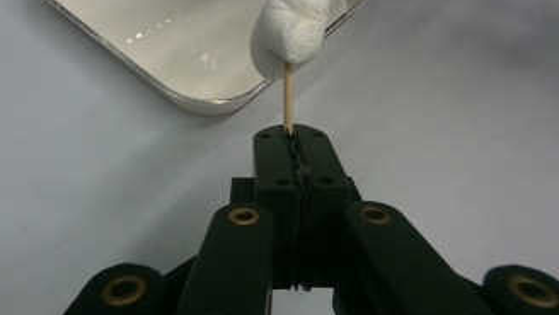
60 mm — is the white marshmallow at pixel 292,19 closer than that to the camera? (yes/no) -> No
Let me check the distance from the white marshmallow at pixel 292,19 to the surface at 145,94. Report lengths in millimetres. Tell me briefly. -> Somewhere around 106 mm.
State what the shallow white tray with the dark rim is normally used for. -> It is normally used for holding or carrying food or small items.
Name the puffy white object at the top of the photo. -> a marshmallow
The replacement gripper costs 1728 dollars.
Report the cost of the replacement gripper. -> The replacement gripper costs 1728 dollars.
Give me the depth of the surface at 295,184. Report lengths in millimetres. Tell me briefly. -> 83 mm or so.
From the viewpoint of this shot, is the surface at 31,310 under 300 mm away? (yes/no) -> Yes
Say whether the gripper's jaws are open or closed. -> closed on a thin stick
